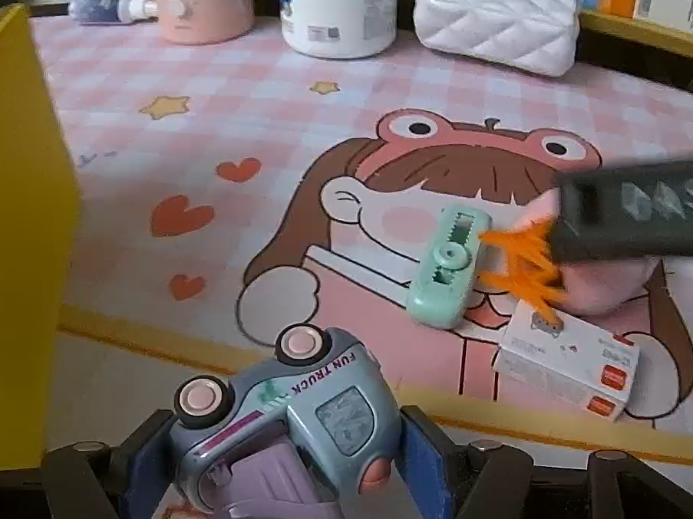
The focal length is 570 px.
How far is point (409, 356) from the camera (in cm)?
21.9
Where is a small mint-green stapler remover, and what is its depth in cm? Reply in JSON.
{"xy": [443, 283], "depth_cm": 23.1}
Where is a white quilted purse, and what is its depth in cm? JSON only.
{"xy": [503, 17], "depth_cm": 35.4}
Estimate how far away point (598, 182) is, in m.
0.112
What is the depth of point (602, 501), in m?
0.074
